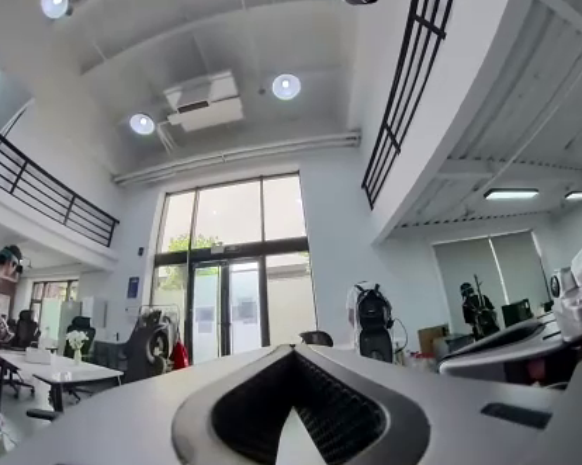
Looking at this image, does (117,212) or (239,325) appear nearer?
(239,325)

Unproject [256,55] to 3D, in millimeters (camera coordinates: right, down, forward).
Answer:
(-687, -3589, 3559)

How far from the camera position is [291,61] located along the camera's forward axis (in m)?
3.72

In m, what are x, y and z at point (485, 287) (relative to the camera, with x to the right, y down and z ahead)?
(4.064, 1.116, 3.432)

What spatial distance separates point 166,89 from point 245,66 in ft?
5.57

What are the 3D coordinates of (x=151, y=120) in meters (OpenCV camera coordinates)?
(-3.091, -2.522, 3.911)

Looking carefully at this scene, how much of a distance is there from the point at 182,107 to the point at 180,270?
3.50 meters

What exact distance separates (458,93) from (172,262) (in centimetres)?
522.9

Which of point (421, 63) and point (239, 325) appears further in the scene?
point (239, 325)

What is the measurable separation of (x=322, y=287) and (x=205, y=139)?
4.48 meters

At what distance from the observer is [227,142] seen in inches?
188.62

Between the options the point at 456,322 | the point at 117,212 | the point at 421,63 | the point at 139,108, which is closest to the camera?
the point at 421,63

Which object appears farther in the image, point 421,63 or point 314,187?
point 314,187

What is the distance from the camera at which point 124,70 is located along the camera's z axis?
3.23 meters

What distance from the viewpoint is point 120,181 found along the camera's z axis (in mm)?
4668

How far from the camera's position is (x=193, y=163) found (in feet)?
15.35

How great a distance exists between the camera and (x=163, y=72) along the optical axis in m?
3.19

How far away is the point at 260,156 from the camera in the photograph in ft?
15.43

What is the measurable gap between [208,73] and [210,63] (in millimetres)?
215

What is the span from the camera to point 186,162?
15.279 feet

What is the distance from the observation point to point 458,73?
3.832 feet

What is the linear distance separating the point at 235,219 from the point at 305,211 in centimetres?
149.4

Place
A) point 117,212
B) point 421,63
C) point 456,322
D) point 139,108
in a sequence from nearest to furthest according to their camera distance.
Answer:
1. point 421,63
2. point 456,322
3. point 139,108
4. point 117,212
